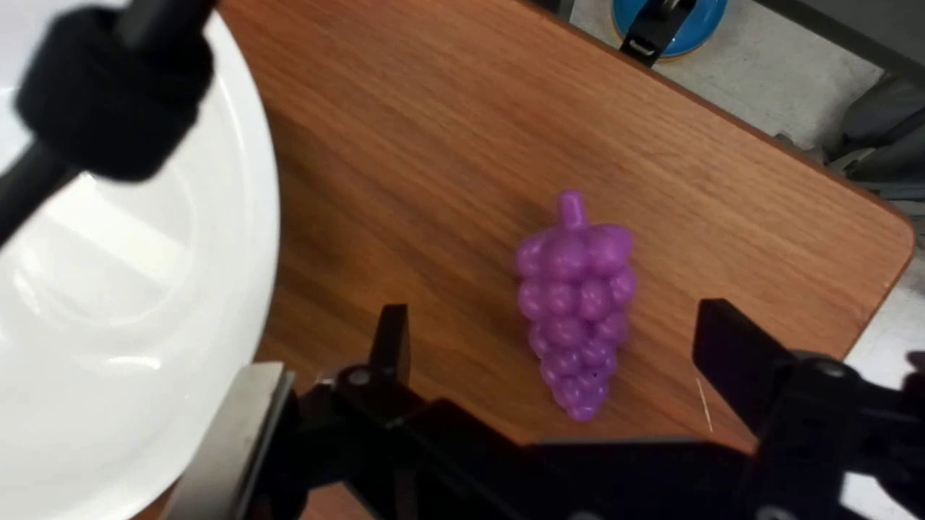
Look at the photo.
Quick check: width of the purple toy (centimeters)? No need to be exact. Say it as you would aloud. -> four centimetres
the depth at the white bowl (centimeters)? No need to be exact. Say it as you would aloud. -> twenty-three centimetres
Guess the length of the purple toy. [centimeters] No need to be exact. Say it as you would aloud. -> nine centimetres
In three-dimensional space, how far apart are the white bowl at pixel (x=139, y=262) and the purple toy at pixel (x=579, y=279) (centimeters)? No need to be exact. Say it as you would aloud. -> nineteen centimetres
